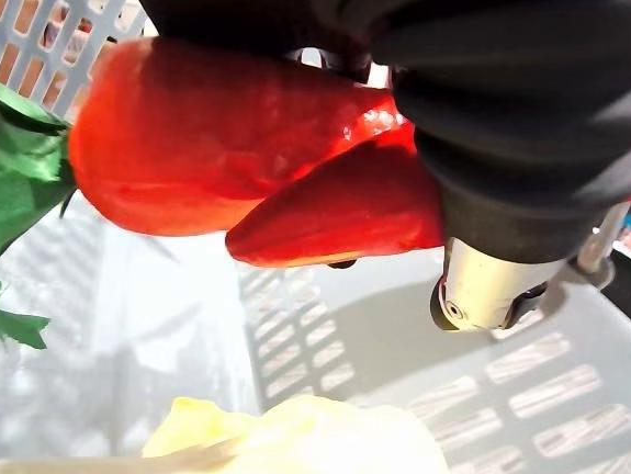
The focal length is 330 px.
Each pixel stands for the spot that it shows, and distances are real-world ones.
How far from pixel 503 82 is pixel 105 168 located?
9.4 cm

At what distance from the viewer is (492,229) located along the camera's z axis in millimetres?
80

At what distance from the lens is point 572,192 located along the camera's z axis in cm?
6.1

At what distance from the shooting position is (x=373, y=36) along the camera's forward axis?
6.4 cm

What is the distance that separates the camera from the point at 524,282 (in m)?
0.090

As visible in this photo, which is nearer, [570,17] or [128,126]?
[570,17]

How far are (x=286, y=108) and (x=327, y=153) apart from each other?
0.016m

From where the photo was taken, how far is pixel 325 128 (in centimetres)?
9.1

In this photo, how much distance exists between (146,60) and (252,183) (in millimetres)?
39

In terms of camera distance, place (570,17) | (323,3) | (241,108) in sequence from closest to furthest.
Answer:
(570,17) → (323,3) → (241,108)

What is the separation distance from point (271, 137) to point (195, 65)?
0.082 ft

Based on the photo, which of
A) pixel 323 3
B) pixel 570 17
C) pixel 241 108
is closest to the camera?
pixel 570 17

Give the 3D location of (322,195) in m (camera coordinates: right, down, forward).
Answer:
(0.002, -0.011, 0.089)

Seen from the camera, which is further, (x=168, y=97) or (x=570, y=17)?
(x=168, y=97)

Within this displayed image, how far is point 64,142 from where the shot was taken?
9.7cm

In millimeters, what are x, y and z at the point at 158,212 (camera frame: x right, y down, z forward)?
(-43, -7, 92)

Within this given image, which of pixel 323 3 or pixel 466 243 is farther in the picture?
pixel 466 243

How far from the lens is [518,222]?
74 mm

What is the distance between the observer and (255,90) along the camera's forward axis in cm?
8.5

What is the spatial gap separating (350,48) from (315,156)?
29mm

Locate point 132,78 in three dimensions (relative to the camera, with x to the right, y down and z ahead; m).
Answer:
(-0.045, -0.039, 0.083)

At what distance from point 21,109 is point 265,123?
0.231ft

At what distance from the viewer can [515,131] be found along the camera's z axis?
2.19 inches
